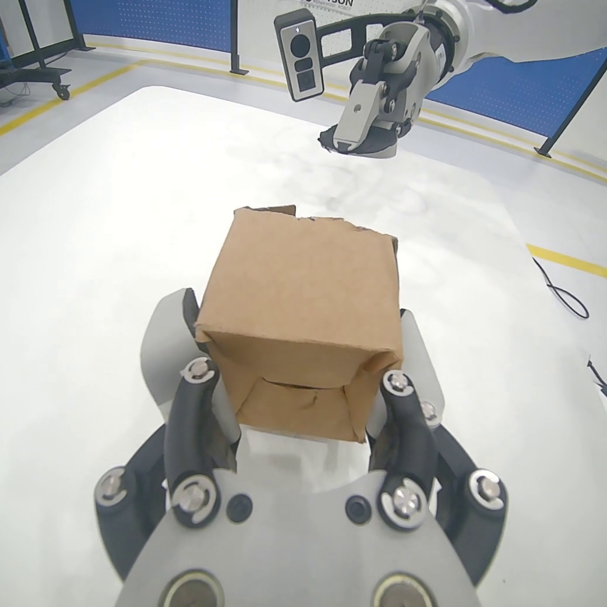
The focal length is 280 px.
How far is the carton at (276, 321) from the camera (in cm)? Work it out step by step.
Real size ≈ 6.7 cm
Opposite edges: (199, 312), (400, 337)
Apparent size = √((400 − 199)² + (337 − 312)²) = 203 px
Distance = focal length × real size ÷ apparent size = 280 × 6.7 ÷ 203 = 9.2 cm
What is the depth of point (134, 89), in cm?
191.0
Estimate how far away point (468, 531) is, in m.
0.06
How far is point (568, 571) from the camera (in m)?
0.14
